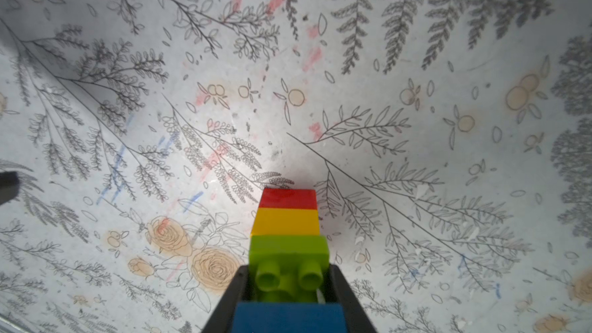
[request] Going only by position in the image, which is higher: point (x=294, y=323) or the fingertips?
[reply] the fingertips
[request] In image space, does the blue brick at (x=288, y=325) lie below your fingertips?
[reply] yes
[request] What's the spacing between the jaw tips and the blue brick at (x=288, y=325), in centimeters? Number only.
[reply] 3.2
